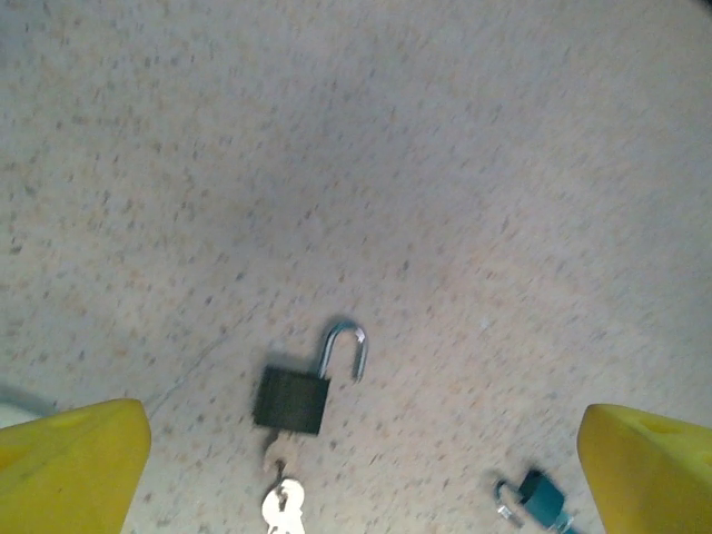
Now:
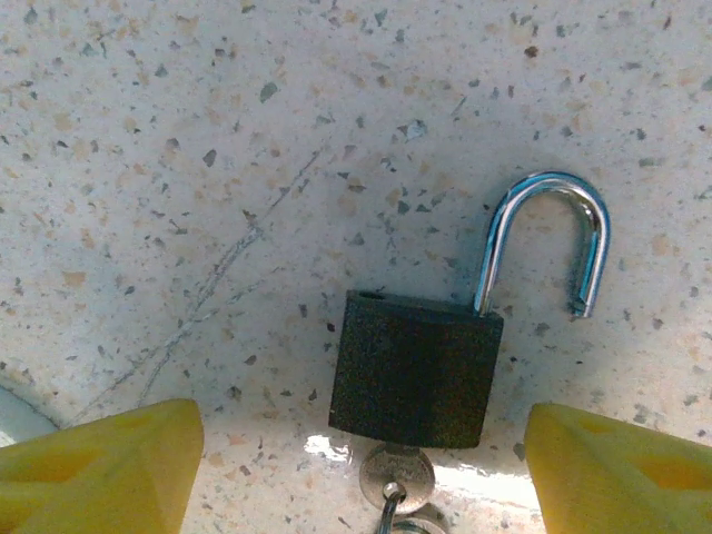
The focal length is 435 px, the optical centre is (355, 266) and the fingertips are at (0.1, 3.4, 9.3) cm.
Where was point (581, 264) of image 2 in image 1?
[357, 359]
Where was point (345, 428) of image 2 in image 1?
[262, 423]
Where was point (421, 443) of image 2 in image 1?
[297, 431]
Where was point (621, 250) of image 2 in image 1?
[371, 354]
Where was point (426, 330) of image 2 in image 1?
[302, 380]
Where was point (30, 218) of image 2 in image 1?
[101, 319]
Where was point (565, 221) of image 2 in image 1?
[351, 343]
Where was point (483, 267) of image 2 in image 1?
[322, 358]
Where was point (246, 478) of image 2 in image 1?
[199, 469]
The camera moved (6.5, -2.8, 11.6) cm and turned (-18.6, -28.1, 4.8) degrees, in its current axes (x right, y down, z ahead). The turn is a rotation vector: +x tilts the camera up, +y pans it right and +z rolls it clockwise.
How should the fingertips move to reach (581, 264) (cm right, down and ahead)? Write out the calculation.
Match in image 1: (357, 359)
Lens distortion: small
Without the rotation = (357, 359) rotated by (18.6, 28.1, -4.8) degrees = (592, 206)
Disparity in y = 206 - 264 = -58 px
Pixels from centre = 206 - 266 = -60 px
Depth = (focal length · move down - pixels from centre · move ahead) / disparity = (435 · (-2.8) - (-60) · 11.6) / (-58) = (-1218 - (-696)) / (-58) = -522 / (-58) = 9.0 cm
Right of the camera = (x - centre x) · depth / focal length = (581 - 355) · 9.0 / 435 = 4.7 cm
Down from the camera = (y - centre y) · depth / focal length = (264 - 266) · 9.0 / 435 = 0.0 cm
From the fingertips = (right, down, depth) - fingertips = (4.7, 0.0, 9.0) - (0.1, 3.4, 9.3) = (4.6, -3.4, -0.3) cm
Is that point where the fingertips would close? no
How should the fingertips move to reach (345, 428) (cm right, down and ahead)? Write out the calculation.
Match in image 1: (262, 423)
Lens distortion: small
Without the rotation = (262, 423) rotated by (18.6, 28.1, -4.8) degrees = (488, 273)
Disparity in y = 273 - 428 = -155 px
Pixels from centre = 273 - 266 = 7 px
Depth = (focal length · move down - pixels from centre · move ahead) / disparity = (435 · (-2.8) - 7 · 11.6) / (-155) = (-1218 - 81.2) / (-155) = -1299.2 / (-155) = 8.4 cm
Right of the camera = (x - centre x) · depth / focal length = (345 - 355) · 8.4 / 435 = -0.2 cm
Down from the camera = (y - centre y) · depth / focal length = (428 - 266) · 8.4 / 435 = 3.1 cm
From the fingertips = (right, down, depth) - fingertips = (-0.2, 3.1, 8.4) - (0.1, 3.4, 9.3) = (-0.3, -0.3, -0.9) cm
Is that point where the fingertips would close? yes
